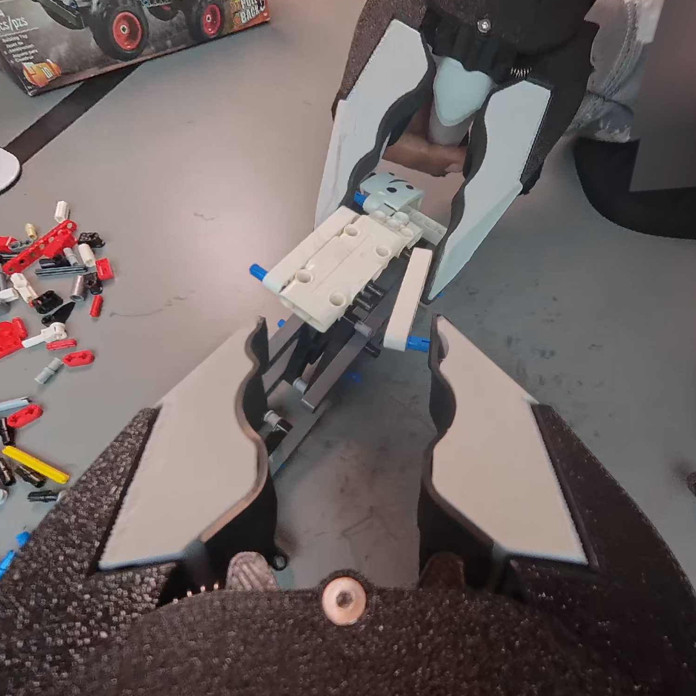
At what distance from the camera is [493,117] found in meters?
0.164

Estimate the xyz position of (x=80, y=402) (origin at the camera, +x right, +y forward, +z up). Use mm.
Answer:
(-153, 218, -32)

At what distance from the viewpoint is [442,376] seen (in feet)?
0.340

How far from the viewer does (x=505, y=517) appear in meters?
0.065

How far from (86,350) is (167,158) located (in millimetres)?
187

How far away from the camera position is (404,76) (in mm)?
167

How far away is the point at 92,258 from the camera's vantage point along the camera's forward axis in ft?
0.864

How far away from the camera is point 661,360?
234 millimetres

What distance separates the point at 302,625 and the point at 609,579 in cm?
4.7

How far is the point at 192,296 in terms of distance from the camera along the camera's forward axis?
25.6 centimetres

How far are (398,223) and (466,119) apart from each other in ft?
0.268

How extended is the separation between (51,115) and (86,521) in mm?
433

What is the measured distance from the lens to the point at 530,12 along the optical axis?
16.0 centimetres

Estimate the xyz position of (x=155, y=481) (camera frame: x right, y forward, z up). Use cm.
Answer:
(-3.7, 7.3, -2.6)

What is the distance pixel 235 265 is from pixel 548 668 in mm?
267

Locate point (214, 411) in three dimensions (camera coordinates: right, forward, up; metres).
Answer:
(-0.032, 0.090, -0.015)

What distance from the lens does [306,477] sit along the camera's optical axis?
19.8cm
